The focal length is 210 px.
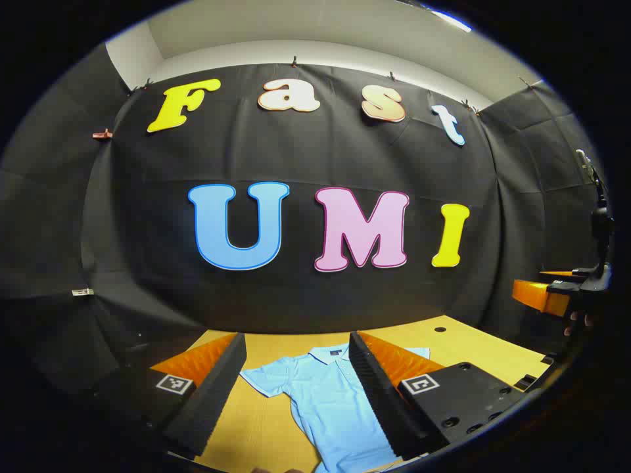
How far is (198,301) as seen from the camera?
647 millimetres

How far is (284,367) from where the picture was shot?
1.658ft

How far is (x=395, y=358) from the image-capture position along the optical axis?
100mm

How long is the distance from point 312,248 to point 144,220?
614 mm

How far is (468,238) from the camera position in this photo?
0.771m

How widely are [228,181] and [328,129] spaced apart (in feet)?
1.350

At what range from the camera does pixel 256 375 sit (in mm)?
446

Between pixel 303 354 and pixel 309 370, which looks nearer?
pixel 309 370

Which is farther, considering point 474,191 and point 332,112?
point 474,191

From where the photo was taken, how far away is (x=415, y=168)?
0.728 metres

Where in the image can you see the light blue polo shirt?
[332, 401]

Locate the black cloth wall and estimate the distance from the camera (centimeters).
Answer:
[299, 157], 65.7 centimeters

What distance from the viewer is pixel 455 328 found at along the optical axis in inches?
25.85

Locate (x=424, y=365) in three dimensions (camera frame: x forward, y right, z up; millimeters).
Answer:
(85, 63, -81)

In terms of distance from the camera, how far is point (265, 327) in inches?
27.90

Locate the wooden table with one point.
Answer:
(470, 347)

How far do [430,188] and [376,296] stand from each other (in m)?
0.528

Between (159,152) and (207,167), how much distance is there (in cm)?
23.9

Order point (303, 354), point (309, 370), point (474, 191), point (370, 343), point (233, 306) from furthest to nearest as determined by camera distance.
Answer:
point (474, 191)
point (233, 306)
point (303, 354)
point (309, 370)
point (370, 343)

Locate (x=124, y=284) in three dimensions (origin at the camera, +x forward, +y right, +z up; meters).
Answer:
(0.507, -0.687, -0.194)
